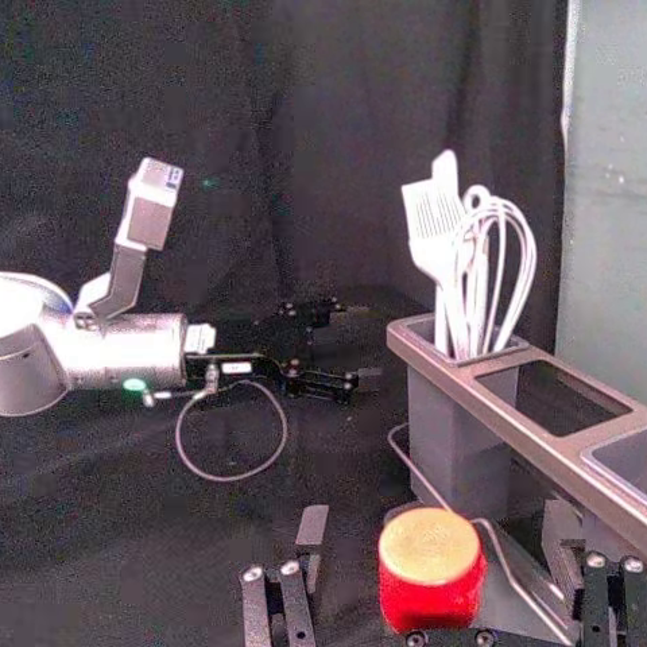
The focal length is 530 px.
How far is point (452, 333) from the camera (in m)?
0.312
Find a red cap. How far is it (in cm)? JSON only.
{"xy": [432, 578], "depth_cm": 12.5}
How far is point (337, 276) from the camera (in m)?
0.898
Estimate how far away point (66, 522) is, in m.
0.404
